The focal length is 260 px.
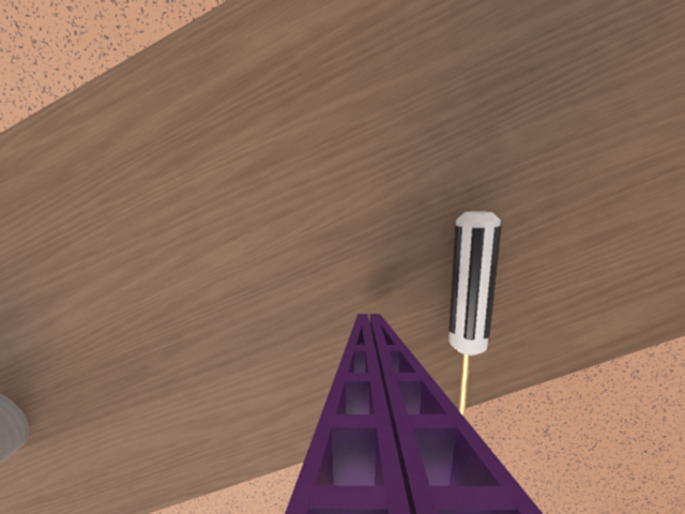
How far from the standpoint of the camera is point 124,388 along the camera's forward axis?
0.144 meters

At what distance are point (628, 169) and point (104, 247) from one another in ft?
0.783

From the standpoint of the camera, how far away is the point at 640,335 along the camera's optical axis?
131mm

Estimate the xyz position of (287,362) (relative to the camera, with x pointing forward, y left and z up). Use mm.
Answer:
(138, 29, -56)

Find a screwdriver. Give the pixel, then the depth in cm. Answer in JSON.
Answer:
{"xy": [473, 287], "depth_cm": 10.8}

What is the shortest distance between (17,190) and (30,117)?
3.3 centimetres

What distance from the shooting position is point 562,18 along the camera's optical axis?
0.098m

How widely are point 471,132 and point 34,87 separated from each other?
181 millimetres

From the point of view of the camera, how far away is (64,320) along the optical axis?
13.4 cm

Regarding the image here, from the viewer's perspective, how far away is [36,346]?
0.138 meters

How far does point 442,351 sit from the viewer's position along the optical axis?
0.135 metres

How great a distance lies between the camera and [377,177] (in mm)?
114

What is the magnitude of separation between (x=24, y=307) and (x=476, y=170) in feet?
0.754

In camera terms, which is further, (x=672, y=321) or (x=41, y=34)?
(x=672, y=321)

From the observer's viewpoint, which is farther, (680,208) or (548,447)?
(548,447)

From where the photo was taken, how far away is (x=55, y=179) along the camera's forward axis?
11.6 centimetres

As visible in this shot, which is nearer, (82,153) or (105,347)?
(82,153)

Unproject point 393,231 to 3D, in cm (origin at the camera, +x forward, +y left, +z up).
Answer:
(12.0, -2.3, 1.2)
